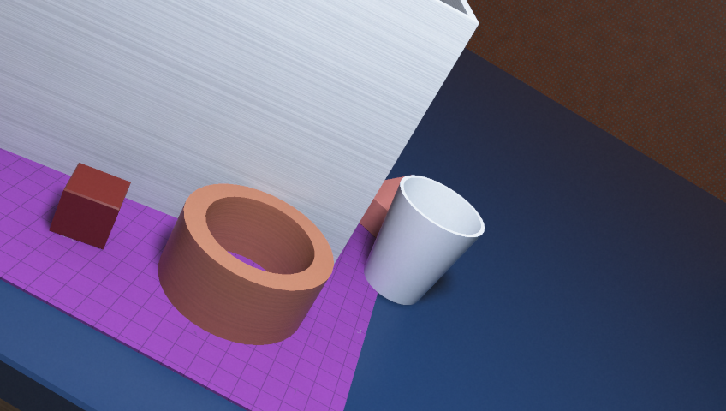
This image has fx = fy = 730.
As seen in the photo, which lies farther from the camera: the block near (89, 205) or the cup near (419, 240)?
Comparing the block near (89, 205) with the cup near (419, 240), the object at greater depth is the cup.
Please tell me the depth of the surface at (381, 209) as seen from the camera.
The range from the camera to the surface at (381, 209) is 0.632 meters.
The surface at (275, 20) is how far from the camera?
The camera sees the surface at (275, 20) at a depth of 0.453 meters.
Given the surface at (87, 273) and the surface at (286, 244), return the one farther from the camera.
Of the surface at (87, 273) and the surface at (286, 244), the camera is farther from the surface at (286, 244).
